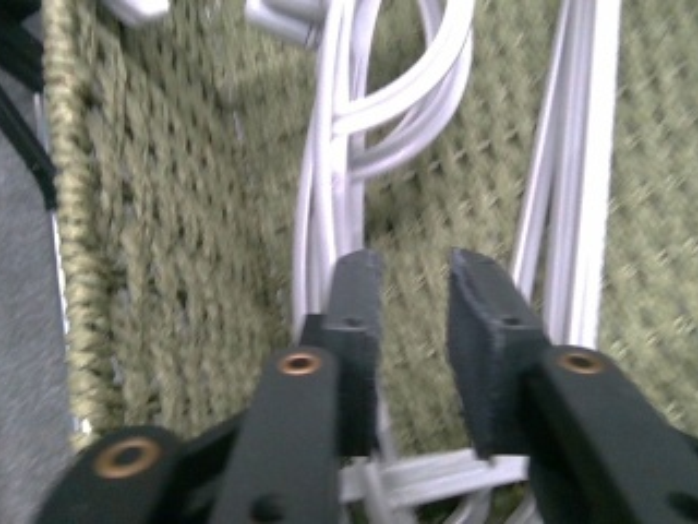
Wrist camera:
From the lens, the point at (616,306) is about 18cm away.
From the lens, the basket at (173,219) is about 15cm away.
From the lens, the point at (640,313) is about 18cm away.
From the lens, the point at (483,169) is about 21cm away.
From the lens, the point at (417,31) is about 24cm away.
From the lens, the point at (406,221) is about 21cm away.
